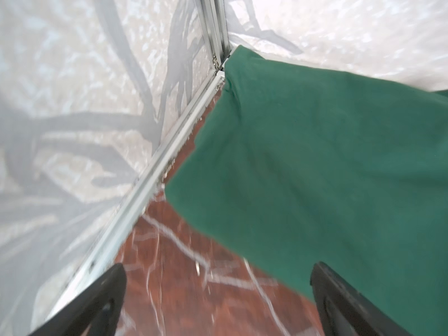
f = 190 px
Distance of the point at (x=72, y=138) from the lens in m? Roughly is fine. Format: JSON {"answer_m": 0.21}
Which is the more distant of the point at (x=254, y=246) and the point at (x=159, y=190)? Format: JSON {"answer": "point at (x=159, y=190)"}
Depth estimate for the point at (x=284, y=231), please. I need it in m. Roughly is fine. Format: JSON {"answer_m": 0.18}
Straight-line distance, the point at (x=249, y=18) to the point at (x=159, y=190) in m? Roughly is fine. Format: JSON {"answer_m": 0.28}
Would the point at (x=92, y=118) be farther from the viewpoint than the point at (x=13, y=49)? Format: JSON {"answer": true}
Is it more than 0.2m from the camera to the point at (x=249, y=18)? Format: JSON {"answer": true}
